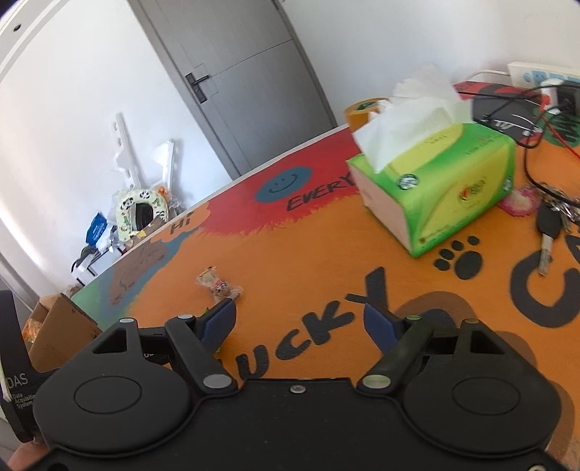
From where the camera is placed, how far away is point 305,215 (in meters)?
0.317

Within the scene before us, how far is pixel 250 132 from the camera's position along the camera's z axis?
5.770 feet

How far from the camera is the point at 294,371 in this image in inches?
6.96

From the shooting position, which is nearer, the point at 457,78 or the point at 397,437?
the point at 397,437

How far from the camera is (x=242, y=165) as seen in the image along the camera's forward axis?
187.0 cm

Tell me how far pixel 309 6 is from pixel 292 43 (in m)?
0.492

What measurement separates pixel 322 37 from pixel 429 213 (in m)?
1.449

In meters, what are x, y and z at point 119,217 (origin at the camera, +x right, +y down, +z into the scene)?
(-1.139, -0.138, 1.452)

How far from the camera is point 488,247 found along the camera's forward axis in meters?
0.176

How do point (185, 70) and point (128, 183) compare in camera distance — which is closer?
point (185, 70)

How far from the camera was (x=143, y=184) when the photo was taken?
5.537ft

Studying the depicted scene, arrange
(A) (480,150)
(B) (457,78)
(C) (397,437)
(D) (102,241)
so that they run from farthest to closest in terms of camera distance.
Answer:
1. (D) (102,241)
2. (B) (457,78)
3. (A) (480,150)
4. (C) (397,437)

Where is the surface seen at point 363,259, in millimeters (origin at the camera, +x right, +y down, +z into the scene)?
(56, 17, 229)

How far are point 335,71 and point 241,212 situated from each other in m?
1.317

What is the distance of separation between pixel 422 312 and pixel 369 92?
4.001 ft

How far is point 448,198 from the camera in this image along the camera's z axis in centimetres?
17.4

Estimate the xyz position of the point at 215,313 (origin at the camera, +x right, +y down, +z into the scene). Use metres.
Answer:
(-0.037, 0.033, 0.115)

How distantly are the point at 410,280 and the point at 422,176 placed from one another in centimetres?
7.8

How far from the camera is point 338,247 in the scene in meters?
0.253

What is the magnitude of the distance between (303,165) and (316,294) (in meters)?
0.267

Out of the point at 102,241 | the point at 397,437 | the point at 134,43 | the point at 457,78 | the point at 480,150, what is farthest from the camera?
the point at 102,241

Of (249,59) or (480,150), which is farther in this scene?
(249,59)

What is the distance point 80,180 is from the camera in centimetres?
154.2
